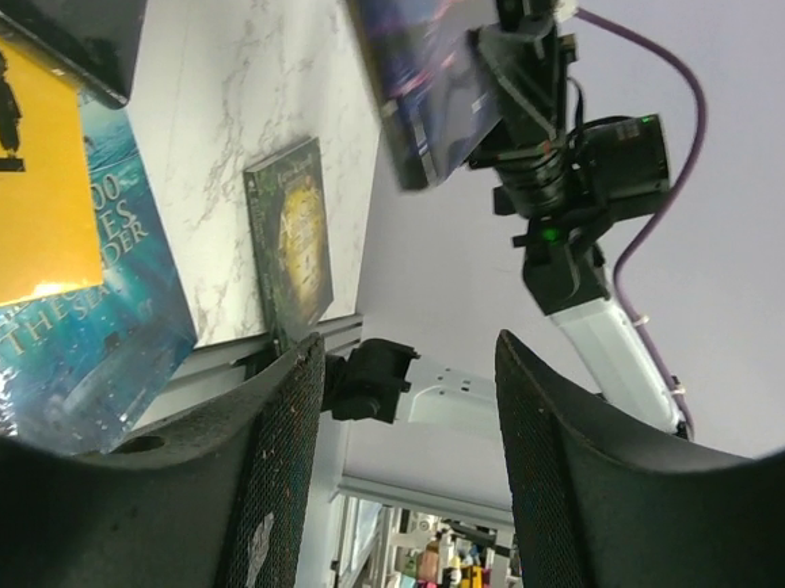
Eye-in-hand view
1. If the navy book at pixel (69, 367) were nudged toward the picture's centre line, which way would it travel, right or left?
right
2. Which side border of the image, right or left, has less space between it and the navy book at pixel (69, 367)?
left
